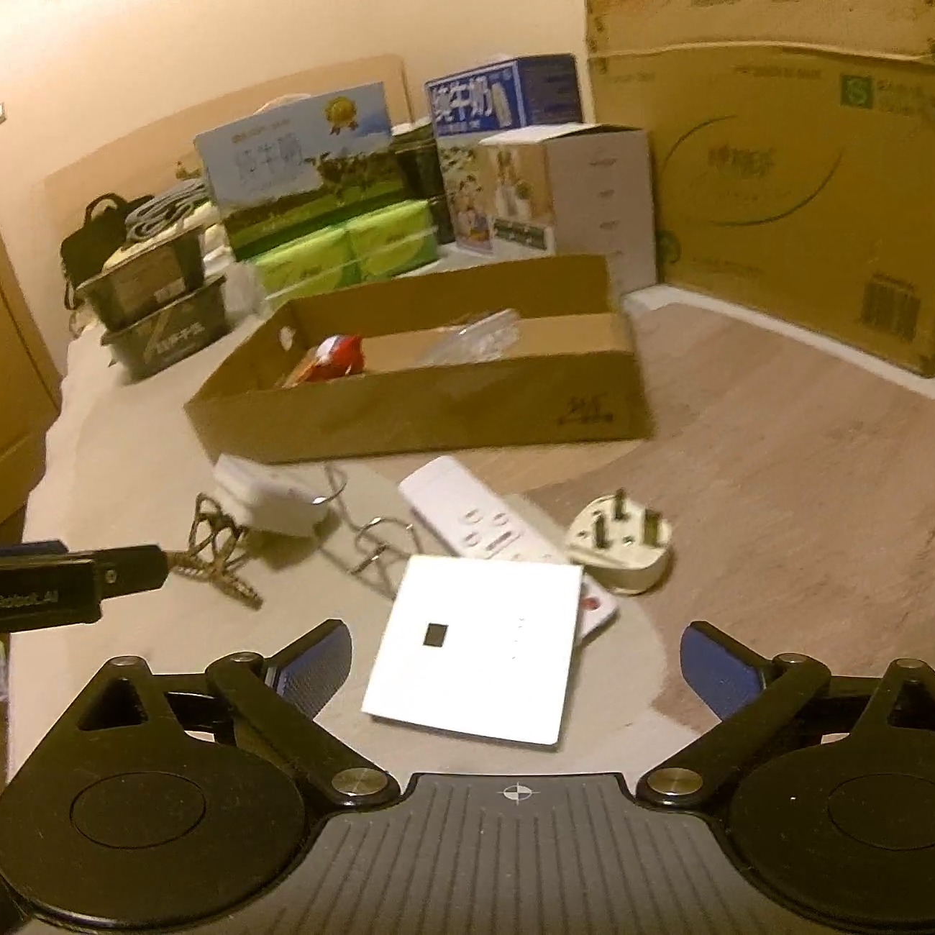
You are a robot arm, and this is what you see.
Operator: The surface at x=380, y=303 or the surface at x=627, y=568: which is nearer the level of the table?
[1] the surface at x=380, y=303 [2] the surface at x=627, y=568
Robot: 2
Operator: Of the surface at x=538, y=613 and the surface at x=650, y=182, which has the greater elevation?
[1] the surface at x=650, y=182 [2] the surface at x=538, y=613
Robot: 1
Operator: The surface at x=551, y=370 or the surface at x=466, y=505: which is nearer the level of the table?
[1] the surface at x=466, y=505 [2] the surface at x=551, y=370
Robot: 1
